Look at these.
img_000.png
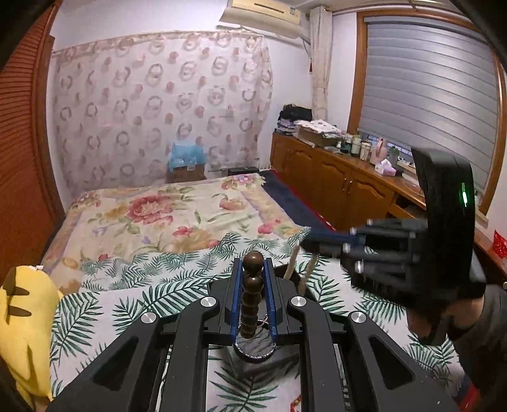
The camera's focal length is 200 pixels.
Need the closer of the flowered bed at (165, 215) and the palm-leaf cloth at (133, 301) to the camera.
Closer: the palm-leaf cloth
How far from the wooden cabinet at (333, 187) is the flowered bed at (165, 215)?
Around 1.271m.
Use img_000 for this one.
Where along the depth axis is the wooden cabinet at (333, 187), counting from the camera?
The depth is 1.503m.
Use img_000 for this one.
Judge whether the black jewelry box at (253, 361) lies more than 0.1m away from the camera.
yes
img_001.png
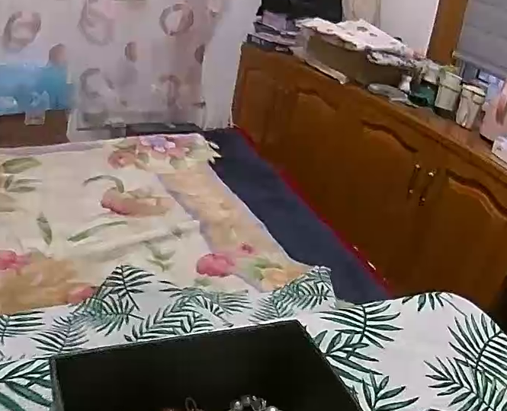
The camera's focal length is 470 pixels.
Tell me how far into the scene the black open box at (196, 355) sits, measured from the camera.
Looks like 0.213m.
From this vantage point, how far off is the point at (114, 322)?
I'd estimate 0.635m.
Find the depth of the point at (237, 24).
Estimated at 2.126m.
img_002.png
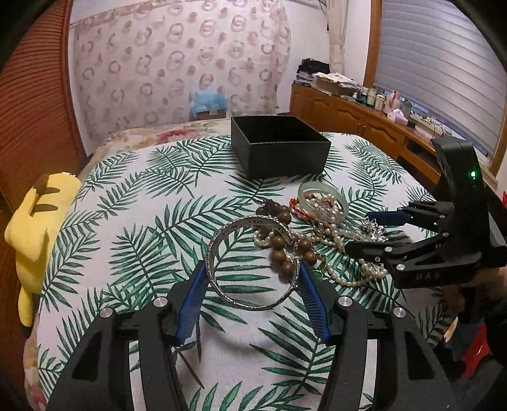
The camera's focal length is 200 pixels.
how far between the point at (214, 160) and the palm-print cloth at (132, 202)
approx 0.147m
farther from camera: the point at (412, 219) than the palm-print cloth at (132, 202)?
no
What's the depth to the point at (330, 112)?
That's 1.532m.
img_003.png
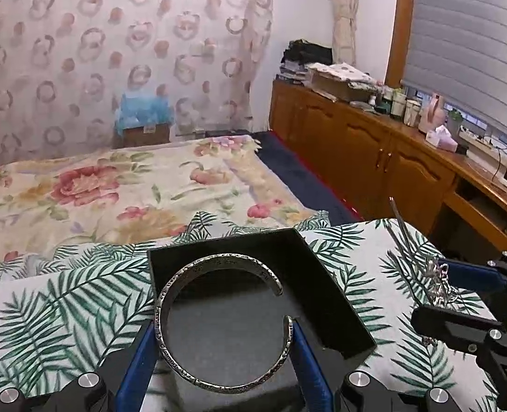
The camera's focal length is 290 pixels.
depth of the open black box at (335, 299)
0.197m from the camera.
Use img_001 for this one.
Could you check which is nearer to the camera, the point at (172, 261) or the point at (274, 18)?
The point at (172, 261) sits closer.
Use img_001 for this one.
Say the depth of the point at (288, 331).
Roughly 0.236m.
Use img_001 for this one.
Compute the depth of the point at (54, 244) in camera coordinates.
Approximately 0.826m.
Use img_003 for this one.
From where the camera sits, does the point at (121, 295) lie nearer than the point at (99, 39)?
yes
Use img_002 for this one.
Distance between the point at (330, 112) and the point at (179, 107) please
That's roughly 1.517m.
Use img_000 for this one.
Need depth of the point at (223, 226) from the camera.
The camera is 0.917m from the point at (223, 226).
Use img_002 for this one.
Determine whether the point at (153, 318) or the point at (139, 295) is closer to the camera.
I'd say the point at (153, 318).
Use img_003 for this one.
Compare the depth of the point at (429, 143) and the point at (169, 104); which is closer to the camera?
The point at (429, 143), by the look of it.
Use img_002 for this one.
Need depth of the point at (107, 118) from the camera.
1.429m from the camera.
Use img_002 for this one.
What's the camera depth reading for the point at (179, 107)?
That's 1.715m.
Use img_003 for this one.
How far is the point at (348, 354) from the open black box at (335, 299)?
approx 0.043m
